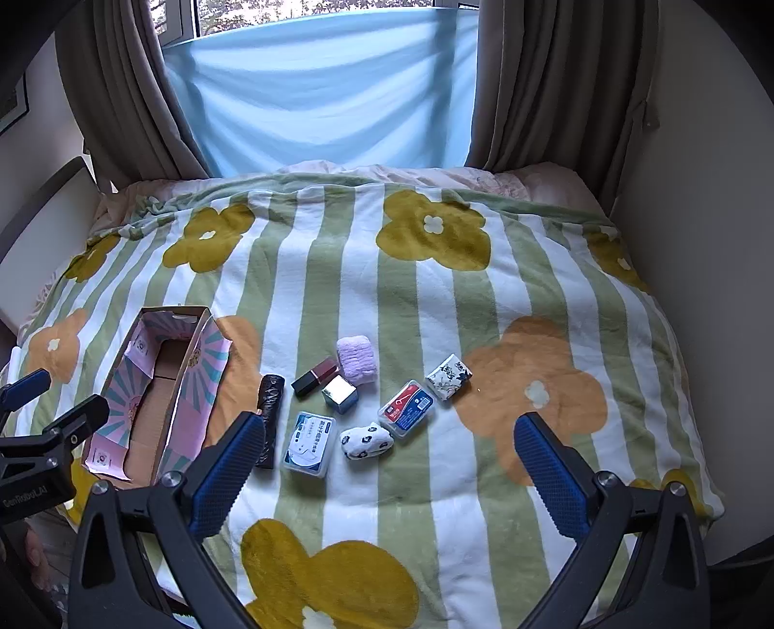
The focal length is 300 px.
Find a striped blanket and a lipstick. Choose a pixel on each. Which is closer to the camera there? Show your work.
Striped blanket: pixel (439, 531), depth ≈ 28.8 cm
Lipstick: pixel (320, 374), depth ≈ 40.4 cm
Compare the depths: 28.8 < 40.4
Closer: striped blanket
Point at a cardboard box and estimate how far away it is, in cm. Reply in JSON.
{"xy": [159, 389], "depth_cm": 36.6}
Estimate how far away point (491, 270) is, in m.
0.49
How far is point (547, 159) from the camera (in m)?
0.69
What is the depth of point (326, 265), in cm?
50.8
